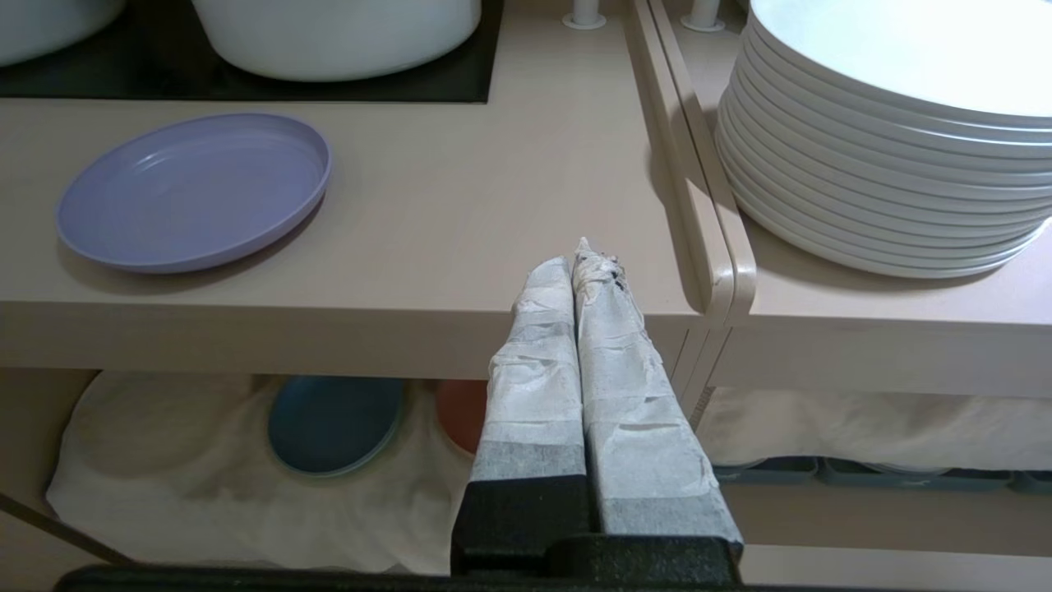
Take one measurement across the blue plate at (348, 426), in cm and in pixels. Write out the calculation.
Physical size ≈ 17.6 cm
Edges: (268, 426), (396, 426)
Size in the image = 396 − 268 = 128 px
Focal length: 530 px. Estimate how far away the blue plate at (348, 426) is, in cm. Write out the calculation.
Depth = focal length × physical size ÷ size in the image = 530 × 17.6 ÷ 128 = 72.9 cm
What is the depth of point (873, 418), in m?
0.625
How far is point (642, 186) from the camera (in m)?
0.393
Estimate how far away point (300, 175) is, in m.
0.398
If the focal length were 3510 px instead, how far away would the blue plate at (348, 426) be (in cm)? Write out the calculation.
Depth = focal length × physical size ÷ size in the image = 3510 × 17.6 ÷ 128 = 482.6 cm
